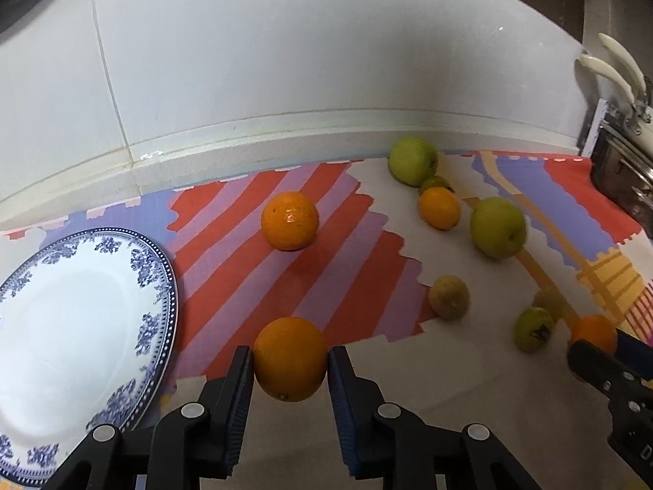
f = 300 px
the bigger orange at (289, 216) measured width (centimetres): 4
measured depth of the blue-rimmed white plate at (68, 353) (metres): 0.16
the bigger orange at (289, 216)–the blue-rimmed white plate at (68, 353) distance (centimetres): 18
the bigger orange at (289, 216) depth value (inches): 8
